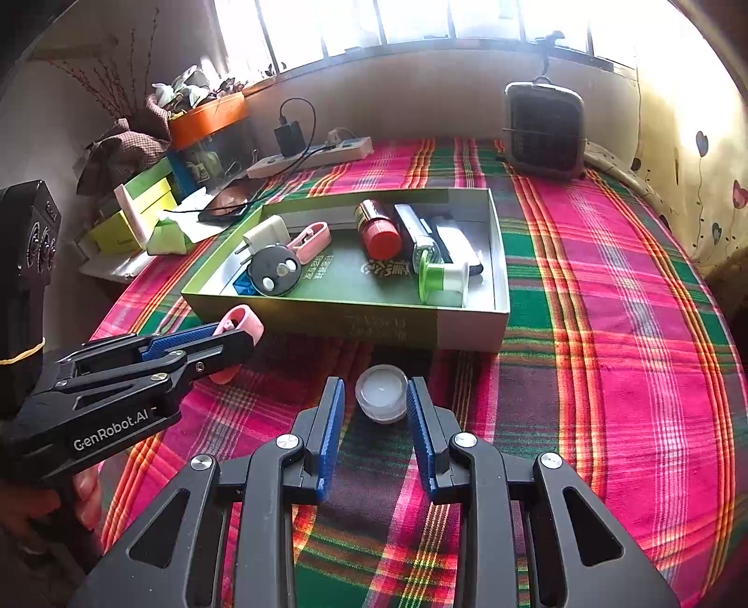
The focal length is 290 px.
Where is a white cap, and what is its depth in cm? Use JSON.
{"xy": [381, 393], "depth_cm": 13.7}
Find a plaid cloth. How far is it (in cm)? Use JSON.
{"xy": [607, 327], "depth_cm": 14.7}
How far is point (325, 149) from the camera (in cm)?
45.8
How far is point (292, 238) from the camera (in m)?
0.29
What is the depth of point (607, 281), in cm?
17.2
